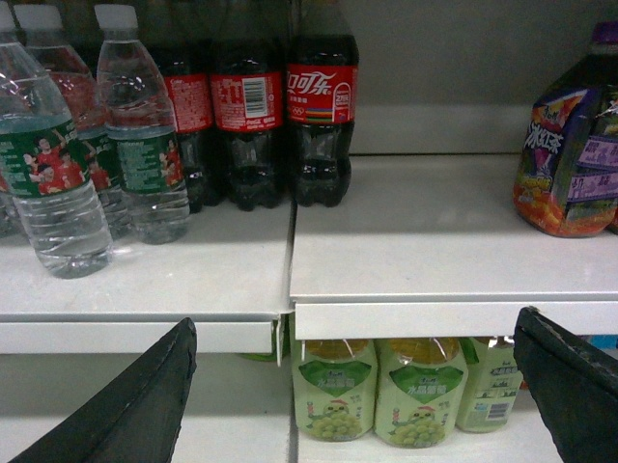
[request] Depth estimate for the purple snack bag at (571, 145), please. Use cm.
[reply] 36.3
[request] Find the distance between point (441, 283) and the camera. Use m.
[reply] 0.335
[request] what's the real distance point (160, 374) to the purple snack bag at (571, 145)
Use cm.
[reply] 40.9
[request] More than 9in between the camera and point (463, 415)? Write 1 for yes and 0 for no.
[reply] 1
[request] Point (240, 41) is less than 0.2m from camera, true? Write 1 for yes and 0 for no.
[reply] 0
